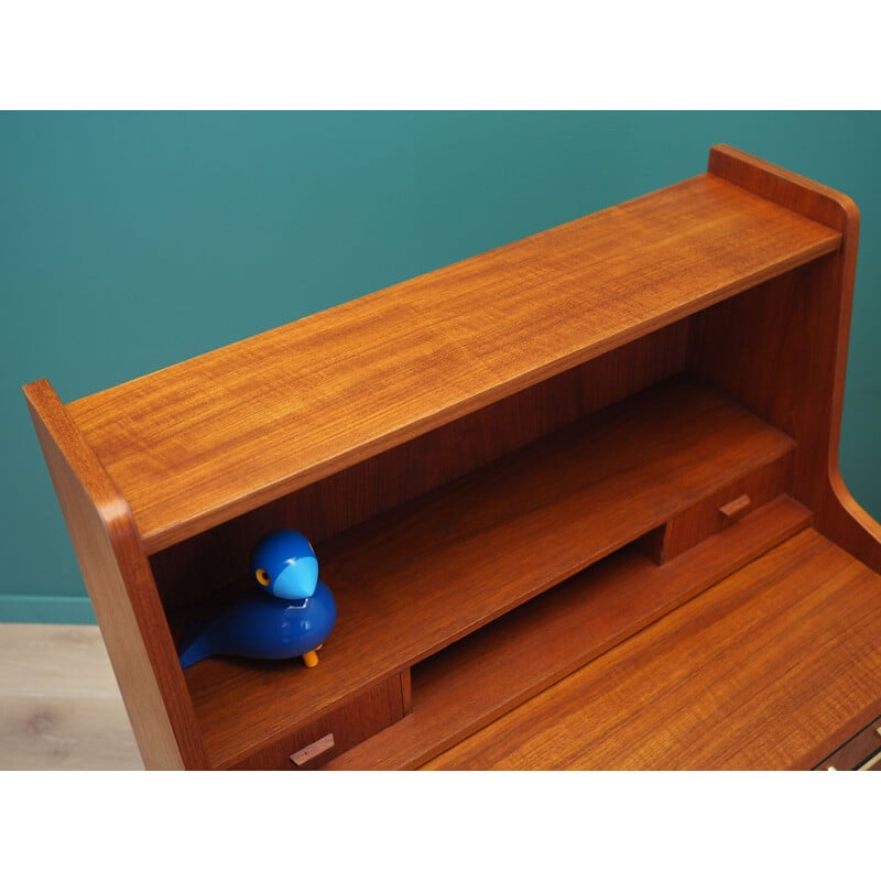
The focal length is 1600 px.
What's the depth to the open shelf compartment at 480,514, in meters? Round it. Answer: 1.73
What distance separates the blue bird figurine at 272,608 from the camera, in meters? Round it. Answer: 1.52
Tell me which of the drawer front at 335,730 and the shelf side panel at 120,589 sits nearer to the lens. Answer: shelf side panel
